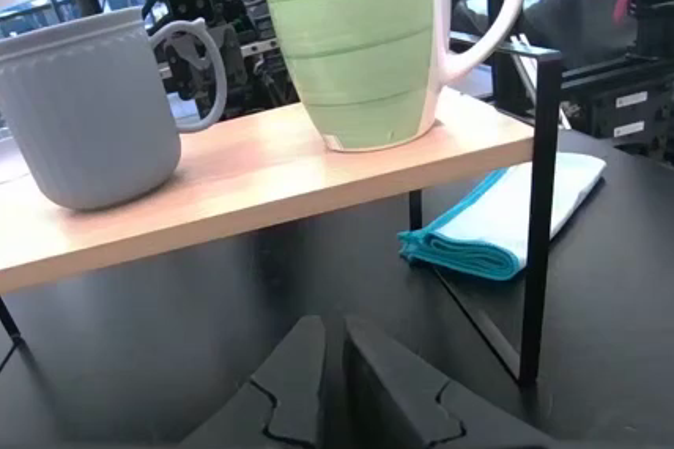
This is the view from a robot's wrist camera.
Tell me how far into the scene the handle at [460, 62] sits, measured from the camera.
a: 549 millimeters
b: 251 millimeters
b
Compute the left/right, up/down and forward/back components of the move to the green mug at [362, 14], in the hand frame.
a: left 21 millimeters, then down 77 millimeters, then forward 142 millimeters
b: right 21 millimeters, then up 77 millimeters, then forward 142 millimeters
c: right 21 millimeters, then down 77 millimeters, then forward 142 millimeters
d: left 21 millimeters, then up 77 millimeters, then forward 142 millimeters
b
Looking down from my wrist, is the handle at [460, 62] off to my left?
a: No
b: Yes
a
